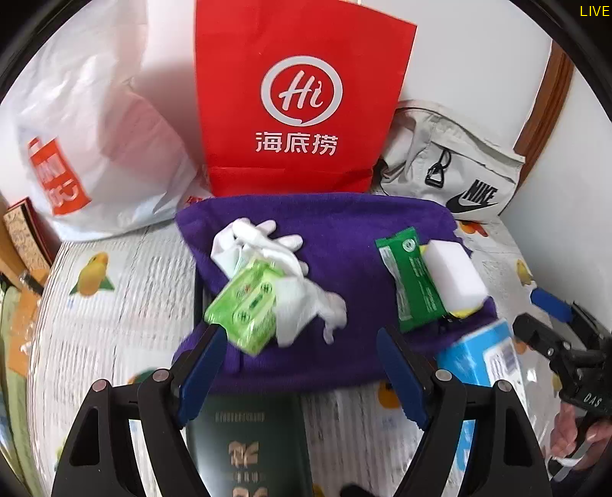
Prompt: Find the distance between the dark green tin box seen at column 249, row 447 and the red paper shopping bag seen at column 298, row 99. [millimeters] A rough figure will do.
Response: 303

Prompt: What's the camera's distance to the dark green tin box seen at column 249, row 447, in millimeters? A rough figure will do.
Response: 108

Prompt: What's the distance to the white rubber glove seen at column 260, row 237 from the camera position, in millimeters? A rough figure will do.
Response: 215

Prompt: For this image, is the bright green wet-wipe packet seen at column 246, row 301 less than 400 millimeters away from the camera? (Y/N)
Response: Y

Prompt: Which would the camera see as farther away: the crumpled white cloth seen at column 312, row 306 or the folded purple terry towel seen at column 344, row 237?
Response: folded purple terry towel

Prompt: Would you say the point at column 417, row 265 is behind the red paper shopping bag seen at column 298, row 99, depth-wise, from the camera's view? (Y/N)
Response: Y

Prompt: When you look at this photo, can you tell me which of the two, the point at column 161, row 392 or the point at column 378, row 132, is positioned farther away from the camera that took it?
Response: point at column 378, row 132

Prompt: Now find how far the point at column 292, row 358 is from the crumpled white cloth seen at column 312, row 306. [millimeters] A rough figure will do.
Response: 51

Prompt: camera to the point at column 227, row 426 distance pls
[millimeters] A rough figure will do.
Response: 114

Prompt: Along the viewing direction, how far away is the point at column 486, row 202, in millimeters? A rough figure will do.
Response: 320

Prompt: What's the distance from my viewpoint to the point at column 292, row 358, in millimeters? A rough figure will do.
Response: 198

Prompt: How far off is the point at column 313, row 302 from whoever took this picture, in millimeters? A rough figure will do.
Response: 200

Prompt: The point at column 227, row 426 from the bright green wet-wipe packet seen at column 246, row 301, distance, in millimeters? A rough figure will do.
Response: 96

